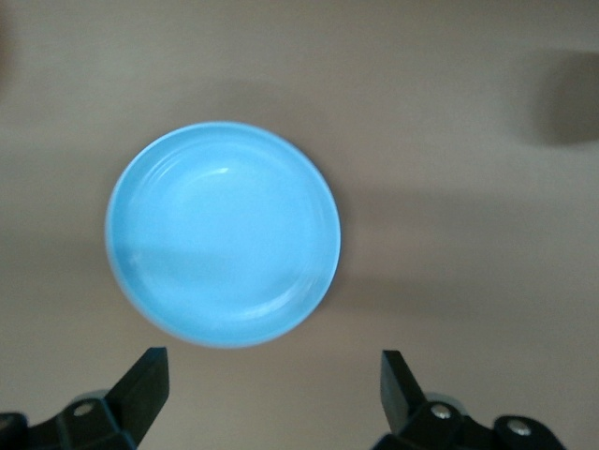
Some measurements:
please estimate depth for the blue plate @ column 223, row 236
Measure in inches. Roughly 13.0 inches.
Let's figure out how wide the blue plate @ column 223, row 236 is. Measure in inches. Roughly 8.0 inches.
